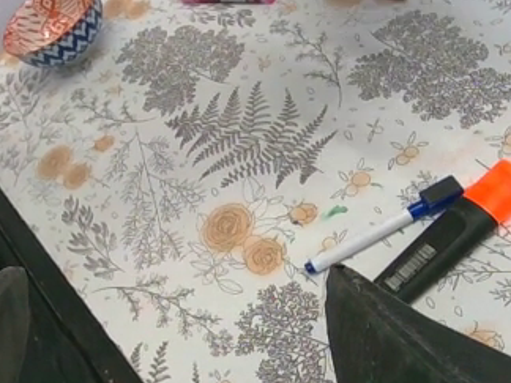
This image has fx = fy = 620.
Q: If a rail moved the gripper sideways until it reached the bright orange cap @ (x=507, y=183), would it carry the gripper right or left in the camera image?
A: right
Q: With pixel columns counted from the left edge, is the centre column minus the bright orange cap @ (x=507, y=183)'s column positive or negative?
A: negative
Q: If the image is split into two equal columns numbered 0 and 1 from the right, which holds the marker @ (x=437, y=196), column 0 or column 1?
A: column 0
